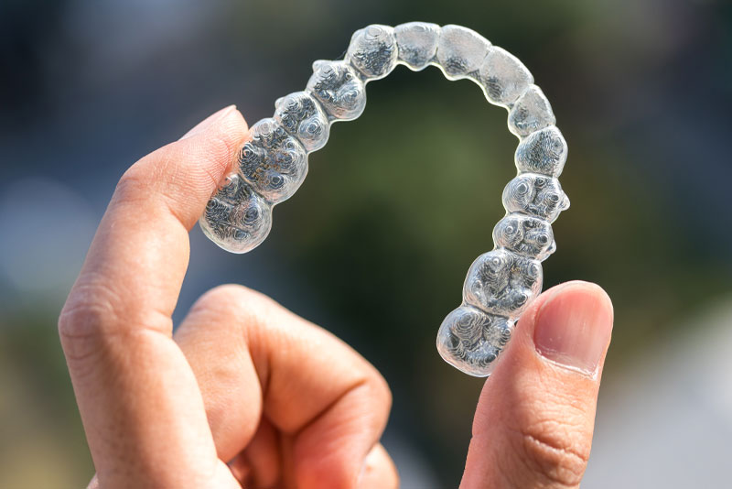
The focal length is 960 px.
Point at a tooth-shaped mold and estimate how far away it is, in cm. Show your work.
Position in the image: (348, 102)
Opposite edges: (276, 102), (554, 242)
Size in pixels = sqrt((554 - 276)**2 + (242 - 102)**2) = 311 px
Physical size ~ 5.3 cm
Depth = focal length * physical size / size in pixels = 960 * 5.3 / 311 = 16.4 cm
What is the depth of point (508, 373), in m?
0.142
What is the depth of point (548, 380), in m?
0.141
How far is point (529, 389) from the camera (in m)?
0.140
